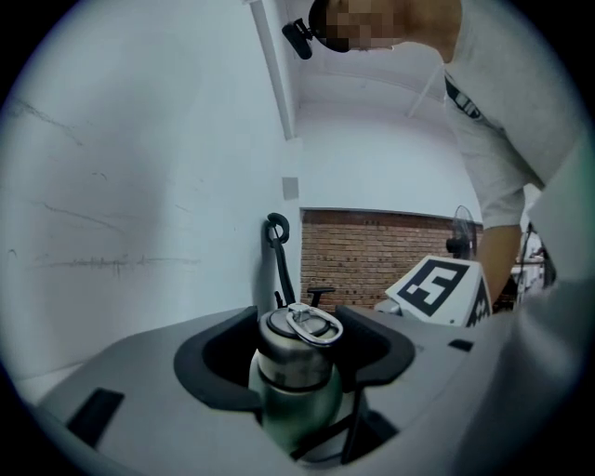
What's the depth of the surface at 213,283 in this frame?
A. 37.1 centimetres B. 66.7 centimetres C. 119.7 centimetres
A

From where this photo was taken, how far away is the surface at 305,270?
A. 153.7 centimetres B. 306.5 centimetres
A

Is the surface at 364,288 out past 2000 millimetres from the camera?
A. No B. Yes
A

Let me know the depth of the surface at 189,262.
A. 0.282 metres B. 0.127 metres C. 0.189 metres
A

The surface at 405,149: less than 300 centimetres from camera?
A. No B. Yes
B

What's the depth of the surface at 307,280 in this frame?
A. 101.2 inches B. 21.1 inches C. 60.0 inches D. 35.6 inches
C

